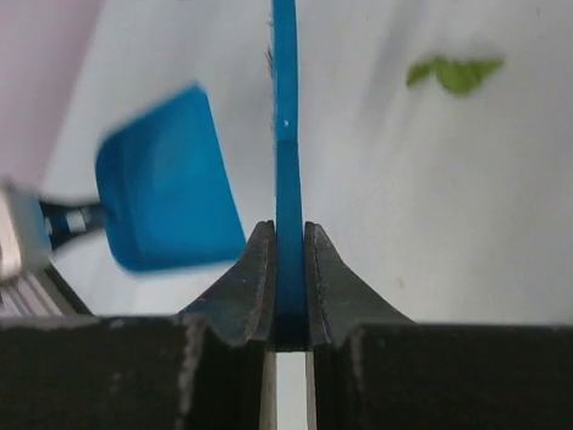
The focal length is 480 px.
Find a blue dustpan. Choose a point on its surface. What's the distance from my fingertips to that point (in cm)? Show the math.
Where the fingertips would meet: pixel (293, 234), depth ~ 14.9 cm
Blue dustpan: pixel (165, 196), depth ~ 36.4 cm
Ahead = object depth - fingertip depth = 36.4 - 14.9 = 21.5 cm
Right of the fingertips ~ -9.9 cm
Down from the fingertips ~ -0.5 cm
Total distance = sqrt(ahead**2 + right**2 + down**2) = sqrt(21.5**2 + (-9.9)**2 + (-0.5)**2) = 23.7 cm
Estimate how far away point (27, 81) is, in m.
0.709
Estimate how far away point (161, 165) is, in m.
0.364
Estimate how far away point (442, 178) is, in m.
0.352
